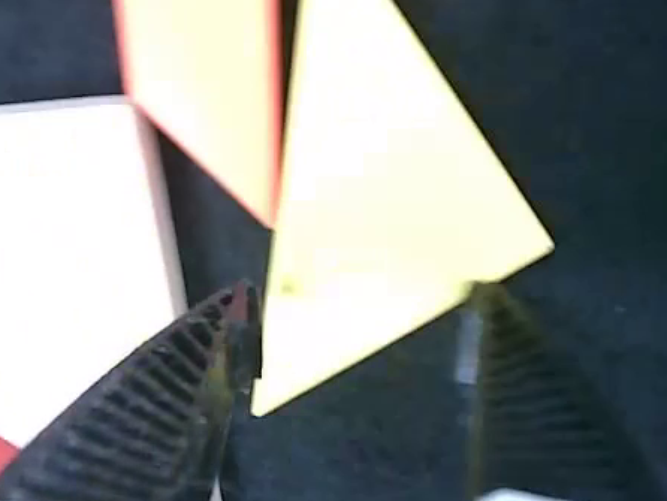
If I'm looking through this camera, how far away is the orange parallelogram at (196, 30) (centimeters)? 11.0 centimeters.
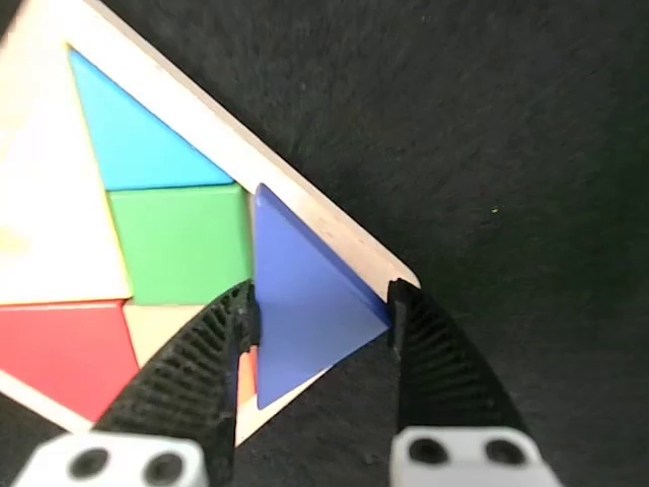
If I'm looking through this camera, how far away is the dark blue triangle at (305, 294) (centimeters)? 11.7 centimeters.
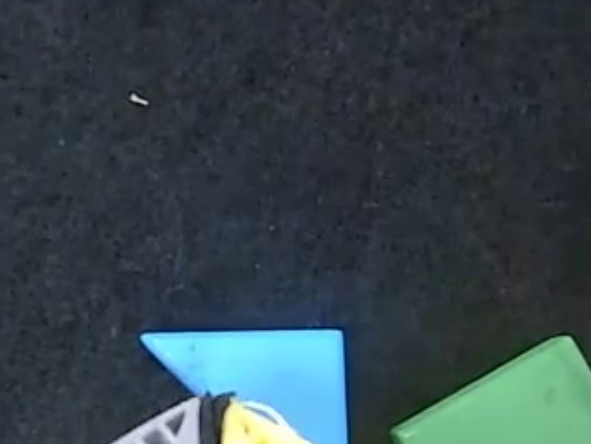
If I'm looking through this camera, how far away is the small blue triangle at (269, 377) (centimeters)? 13.9 centimeters.
